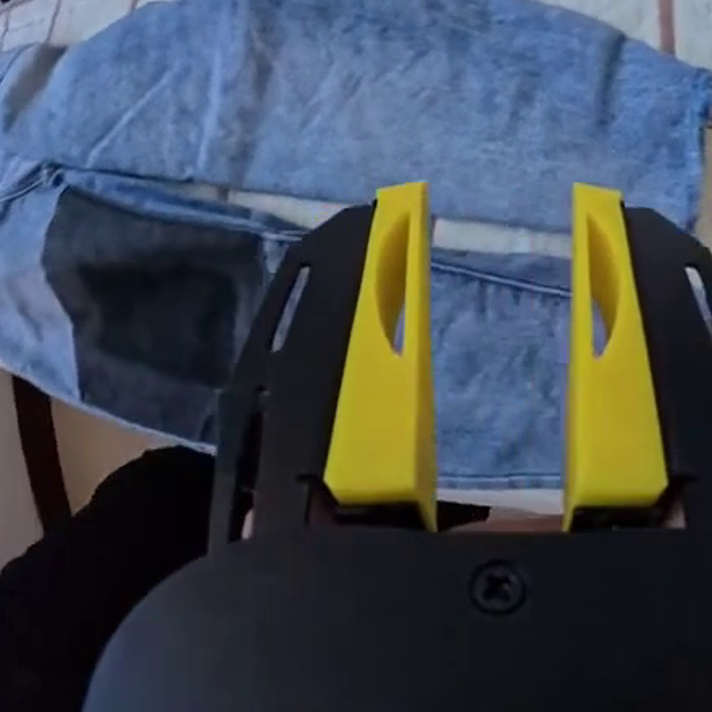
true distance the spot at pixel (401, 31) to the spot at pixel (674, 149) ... 24.9 centimeters.
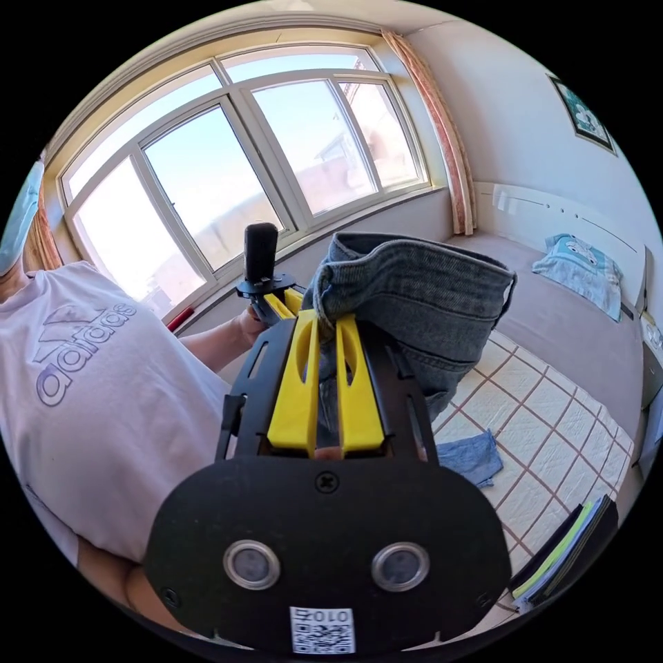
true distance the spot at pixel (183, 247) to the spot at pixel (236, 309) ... 68.9 centimeters.
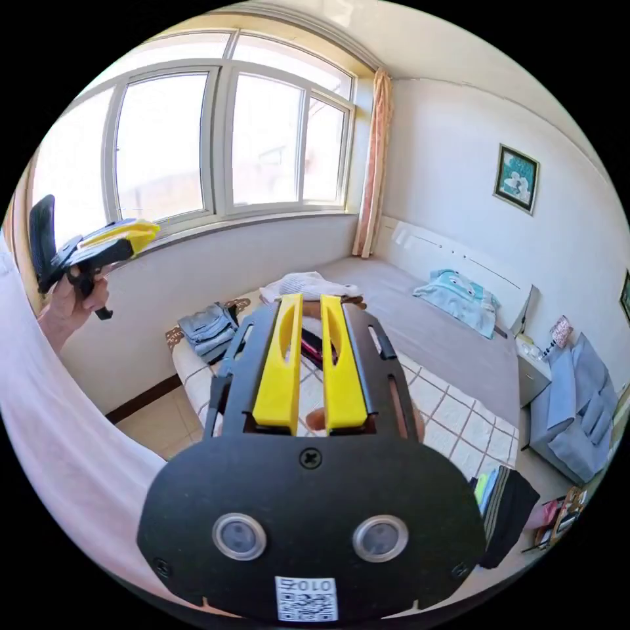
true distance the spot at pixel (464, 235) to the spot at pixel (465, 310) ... 81.3 centimeters.
